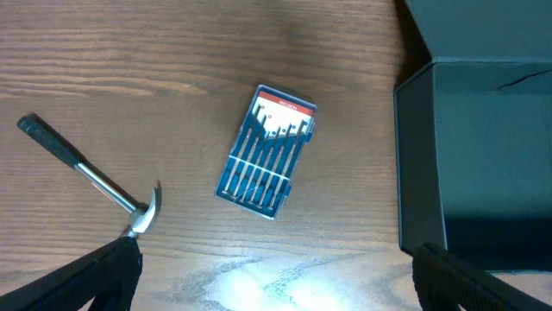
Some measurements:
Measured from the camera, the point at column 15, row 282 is 29 cm away.
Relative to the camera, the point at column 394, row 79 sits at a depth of 32 cm.
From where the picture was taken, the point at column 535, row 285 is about 31 cm away.
